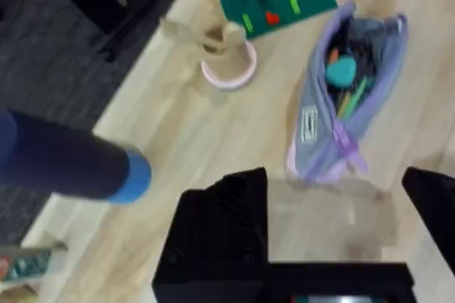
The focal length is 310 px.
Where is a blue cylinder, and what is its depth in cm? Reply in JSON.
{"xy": [57, 159], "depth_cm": 27.0}
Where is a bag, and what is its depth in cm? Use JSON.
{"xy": [323, 150], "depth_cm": 32.5}
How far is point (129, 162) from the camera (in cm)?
37.0
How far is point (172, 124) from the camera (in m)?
0.437
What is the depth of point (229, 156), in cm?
41.6
